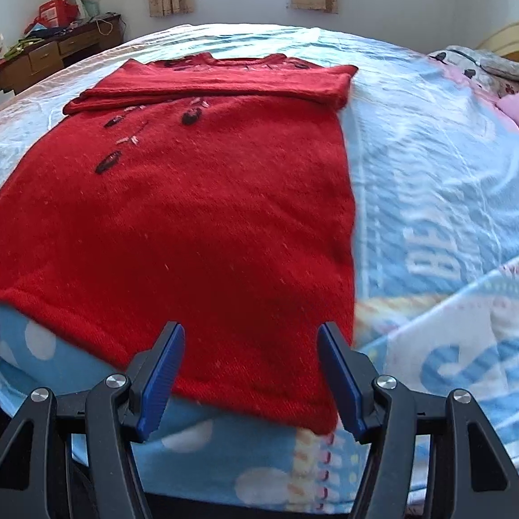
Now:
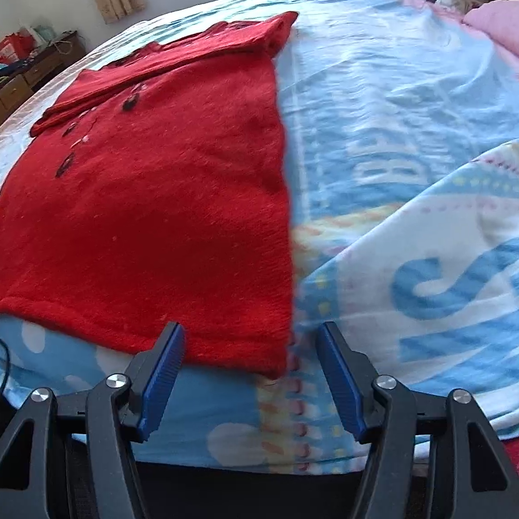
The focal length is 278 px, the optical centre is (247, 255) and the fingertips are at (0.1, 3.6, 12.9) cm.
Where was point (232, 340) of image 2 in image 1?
[288, 398]
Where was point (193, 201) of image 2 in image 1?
[262, 254]
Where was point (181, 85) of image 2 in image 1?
[249, 117]
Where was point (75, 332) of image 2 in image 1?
[101, 354]
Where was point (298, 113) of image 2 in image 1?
[363, 186]
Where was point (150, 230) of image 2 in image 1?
[213, 271]
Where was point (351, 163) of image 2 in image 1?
[405, 249]
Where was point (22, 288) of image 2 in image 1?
[37, 285]
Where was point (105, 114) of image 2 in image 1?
[159, 119]
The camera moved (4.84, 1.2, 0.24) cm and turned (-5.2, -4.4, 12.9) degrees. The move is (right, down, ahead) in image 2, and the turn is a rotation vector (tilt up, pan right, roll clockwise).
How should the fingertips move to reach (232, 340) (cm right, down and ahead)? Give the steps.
In image 1: (288, 398)
Lens distortion: too large to triangulate
Estimated depth ≈ 11.6 cm
Right of the camera ≈ -0.6 cm
Down from the camera ≈ 3.7 cm
From the fingertips = (right, down, depth) - fingertips = (-0.6, 3.7, 11.6) - (0.1, 3.6, 12.9) = (-0.7, 0.1, -1.3) cm
Between the fingers? yes
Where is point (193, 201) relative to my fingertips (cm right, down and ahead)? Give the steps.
In image 1: (262, 254)
Lens distortion: small
Without the rotation = (262, 254) rotated by (5.2, 4.4, -12.9) degrees = (280, 223)
Shift in x = 280 - 193 = 87 px
Pixels from centre = 280 - 247 = 33 px
Depth = (focal length * move right - pixels from centre * move ahead) / shift = (278 * 4.84 - 33 * 0.24) / 87 = (1345.52 - 7.92) / 87 = 1337.6 / 87 = 15.4 cm
Right of the camera ≈ -3.1 cm
Down from the camera ≈ -3.1 cm
From the fingertips = (right, down, depth) - fingertips = (-3.1, -3.1, 15.4) - (0.1, 3.6, 12.9) = (-3.2, -6.7, 2.5) cm
Between the fingers? no
